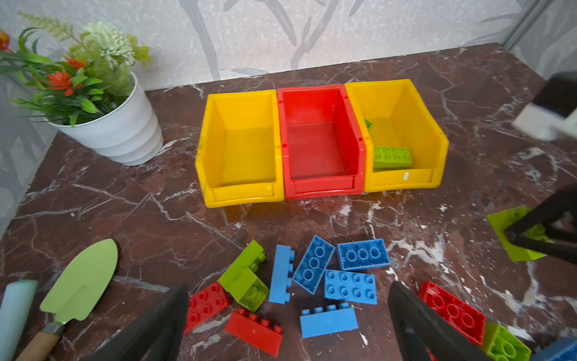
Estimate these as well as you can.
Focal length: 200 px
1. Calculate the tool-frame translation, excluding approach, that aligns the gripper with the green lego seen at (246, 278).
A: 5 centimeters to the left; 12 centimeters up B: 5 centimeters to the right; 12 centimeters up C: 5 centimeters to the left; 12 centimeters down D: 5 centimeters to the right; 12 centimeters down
C
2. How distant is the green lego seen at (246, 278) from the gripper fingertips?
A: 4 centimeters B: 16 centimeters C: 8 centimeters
B
